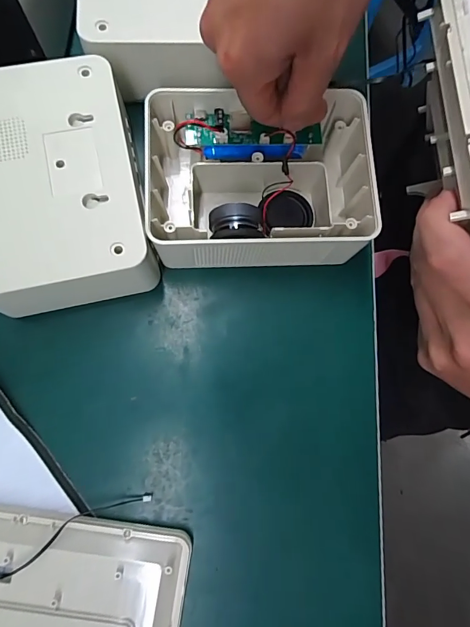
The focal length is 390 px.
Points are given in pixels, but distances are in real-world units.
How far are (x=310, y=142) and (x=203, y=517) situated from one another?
25.5 cm

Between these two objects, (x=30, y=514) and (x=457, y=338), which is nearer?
(x=457, y=338)

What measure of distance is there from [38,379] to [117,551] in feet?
0.372

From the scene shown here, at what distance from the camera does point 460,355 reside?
0.189 meters

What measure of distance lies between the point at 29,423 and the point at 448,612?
1.253 m

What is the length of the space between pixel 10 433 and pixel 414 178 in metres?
0.415

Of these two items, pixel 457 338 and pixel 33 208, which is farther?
pixel 33 208

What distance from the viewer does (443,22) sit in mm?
184

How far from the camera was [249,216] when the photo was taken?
247 mm

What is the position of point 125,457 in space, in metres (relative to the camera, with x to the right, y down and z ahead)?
(-0.069, 0.091, 0.248)

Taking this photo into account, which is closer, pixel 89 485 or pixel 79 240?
pixel 79 240

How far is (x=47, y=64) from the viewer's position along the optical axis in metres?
0.237

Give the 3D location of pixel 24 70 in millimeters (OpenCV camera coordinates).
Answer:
(-126, -145, 236)

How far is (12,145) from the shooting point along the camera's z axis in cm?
22.6

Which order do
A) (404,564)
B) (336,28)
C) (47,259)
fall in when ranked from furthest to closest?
1. (404,564)
2. (47,259)
3. (336,28)

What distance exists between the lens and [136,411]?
256 millimetres

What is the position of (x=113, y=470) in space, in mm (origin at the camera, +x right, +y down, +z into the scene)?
(-76, 98, 247)

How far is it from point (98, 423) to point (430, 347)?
0.666 ft

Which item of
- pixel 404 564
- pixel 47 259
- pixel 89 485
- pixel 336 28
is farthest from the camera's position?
pixel 404 564

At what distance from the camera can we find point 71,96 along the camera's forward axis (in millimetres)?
234

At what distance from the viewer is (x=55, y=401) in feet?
0.824

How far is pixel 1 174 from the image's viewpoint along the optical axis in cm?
22.2

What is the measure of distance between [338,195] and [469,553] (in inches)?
52.96
